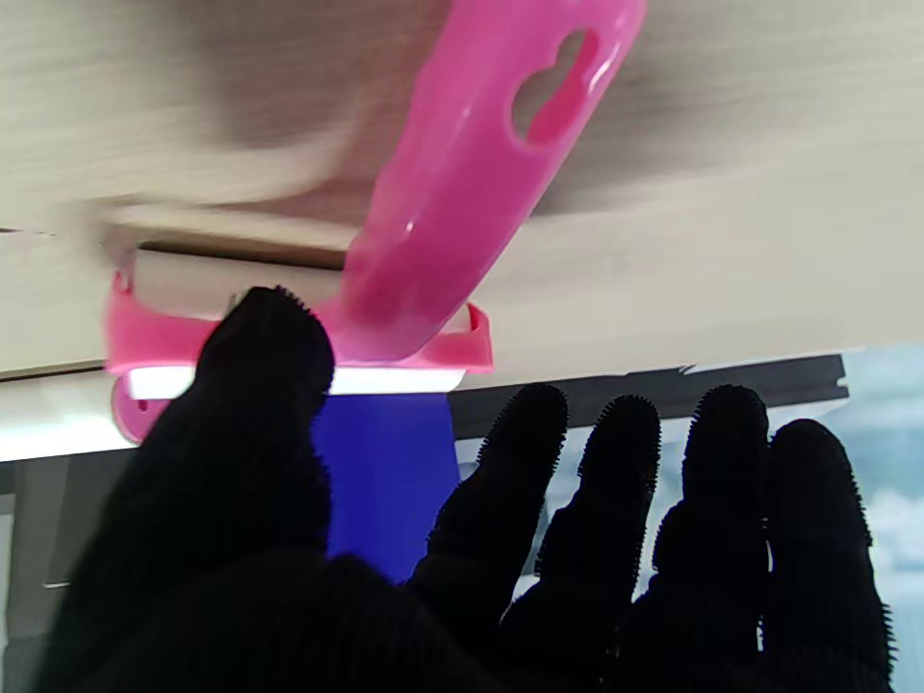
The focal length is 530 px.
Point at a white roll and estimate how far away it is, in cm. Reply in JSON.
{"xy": [33, 417], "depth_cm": 25.9}
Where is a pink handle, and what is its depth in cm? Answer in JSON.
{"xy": [465, 176], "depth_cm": 9.6}
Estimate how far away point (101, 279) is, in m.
0.169
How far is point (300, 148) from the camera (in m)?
0.116
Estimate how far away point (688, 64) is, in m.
0.104
